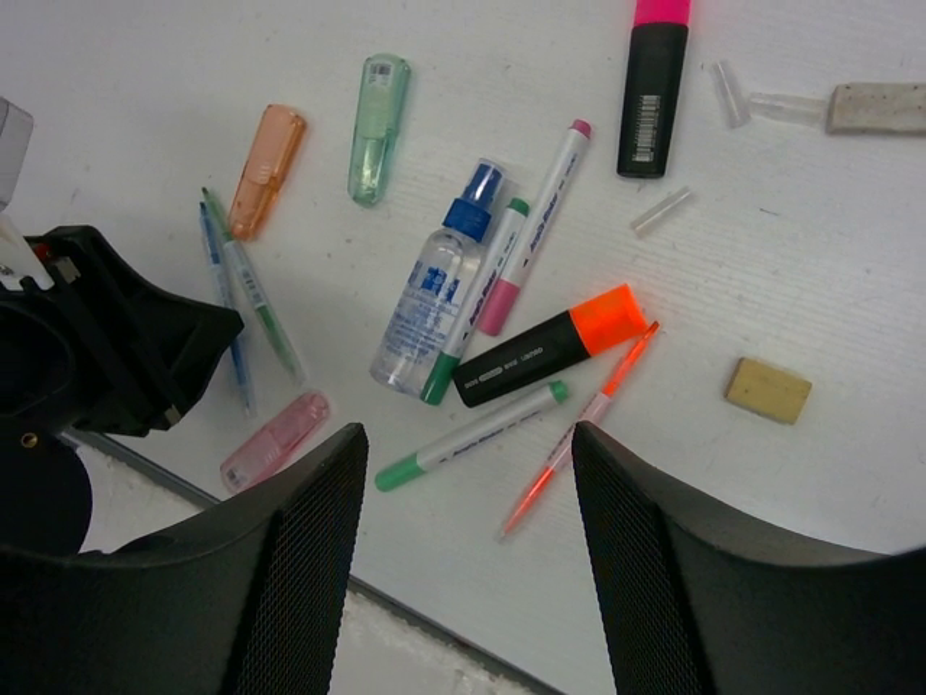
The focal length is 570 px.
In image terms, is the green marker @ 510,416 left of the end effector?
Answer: No.
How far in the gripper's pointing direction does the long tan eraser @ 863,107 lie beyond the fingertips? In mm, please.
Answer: 169 millimeters.
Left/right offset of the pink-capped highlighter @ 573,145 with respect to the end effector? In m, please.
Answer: Right: 0.052 meters.
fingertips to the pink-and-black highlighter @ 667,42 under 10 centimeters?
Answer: No.
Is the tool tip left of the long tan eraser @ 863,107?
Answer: Yes.
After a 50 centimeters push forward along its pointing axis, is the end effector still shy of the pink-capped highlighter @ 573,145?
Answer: No.
